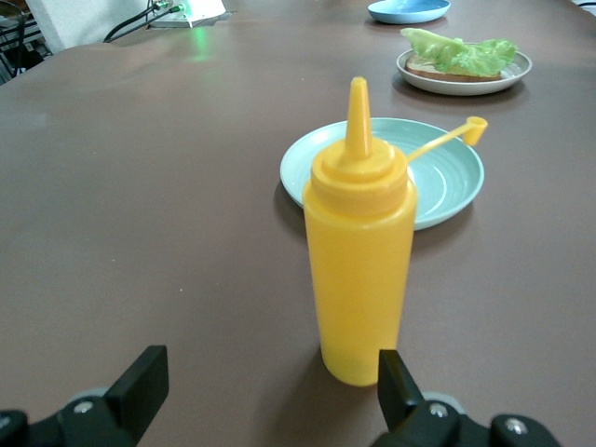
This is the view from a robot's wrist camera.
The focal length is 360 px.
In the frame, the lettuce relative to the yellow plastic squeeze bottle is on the right.
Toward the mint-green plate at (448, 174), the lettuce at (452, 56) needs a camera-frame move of 3 inches left, 8 inches down and 7 inches back.
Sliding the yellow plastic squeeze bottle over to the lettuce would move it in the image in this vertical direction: up.
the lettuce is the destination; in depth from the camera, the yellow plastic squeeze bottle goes farther
